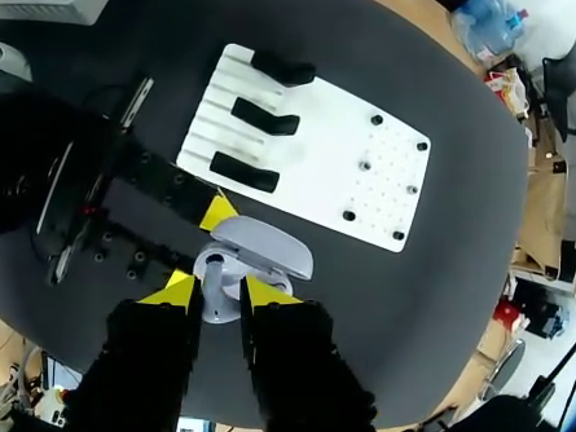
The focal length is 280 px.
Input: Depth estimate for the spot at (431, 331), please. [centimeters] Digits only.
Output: 38.9
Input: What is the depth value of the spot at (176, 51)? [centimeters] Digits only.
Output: 25.4
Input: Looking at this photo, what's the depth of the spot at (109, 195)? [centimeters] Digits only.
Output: 25.3
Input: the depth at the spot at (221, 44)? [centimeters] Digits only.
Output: 26.6
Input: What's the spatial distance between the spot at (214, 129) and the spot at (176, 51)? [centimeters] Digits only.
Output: 11.1
